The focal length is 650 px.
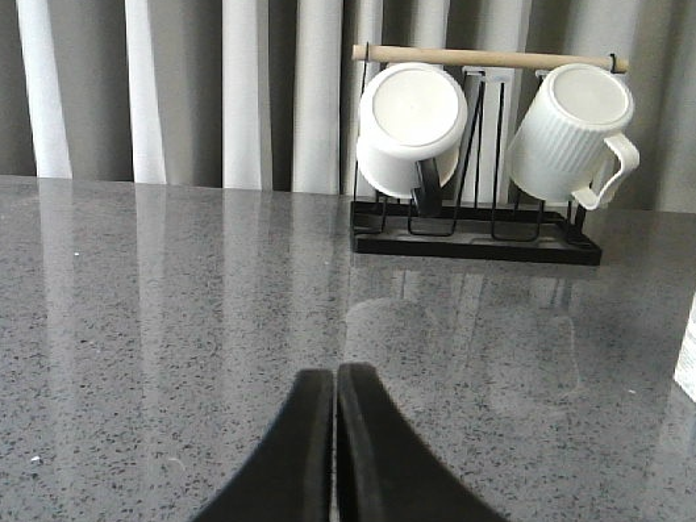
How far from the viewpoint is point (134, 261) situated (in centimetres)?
53.6

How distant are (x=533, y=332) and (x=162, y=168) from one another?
48.8cm

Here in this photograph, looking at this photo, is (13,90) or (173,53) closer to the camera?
(173,53)

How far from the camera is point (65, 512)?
0.898 feet

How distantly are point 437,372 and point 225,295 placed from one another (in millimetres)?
175

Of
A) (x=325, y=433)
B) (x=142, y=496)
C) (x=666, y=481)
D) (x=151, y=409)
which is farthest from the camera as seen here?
(x=151, y=409)

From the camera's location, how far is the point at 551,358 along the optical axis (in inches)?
16.43

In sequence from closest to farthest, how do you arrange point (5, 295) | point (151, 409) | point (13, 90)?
1. point (151, 409)
2. point (5, 295)
3. point (13, 90)

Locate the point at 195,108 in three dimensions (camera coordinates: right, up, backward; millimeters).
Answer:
(-179, 179, -759)

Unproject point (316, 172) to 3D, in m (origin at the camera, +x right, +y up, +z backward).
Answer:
(-0.037, 0.104, -0.763)

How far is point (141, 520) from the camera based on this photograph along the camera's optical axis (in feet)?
0.891

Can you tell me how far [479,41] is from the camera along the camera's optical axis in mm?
715

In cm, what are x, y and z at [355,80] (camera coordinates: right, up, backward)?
(0.9, 20.2, -72.2)

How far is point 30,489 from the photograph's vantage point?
28.5cm

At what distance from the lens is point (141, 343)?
0.408 metres

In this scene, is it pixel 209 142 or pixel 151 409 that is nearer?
pixel 151 409

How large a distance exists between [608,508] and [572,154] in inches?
12.40

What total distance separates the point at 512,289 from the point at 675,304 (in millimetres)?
127

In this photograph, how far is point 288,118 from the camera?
0.767 metres

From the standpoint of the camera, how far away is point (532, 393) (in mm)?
375

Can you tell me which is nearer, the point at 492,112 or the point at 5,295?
the point at 5,295

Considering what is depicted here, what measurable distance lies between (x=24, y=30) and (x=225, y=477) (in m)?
0.625

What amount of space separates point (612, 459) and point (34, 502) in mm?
266
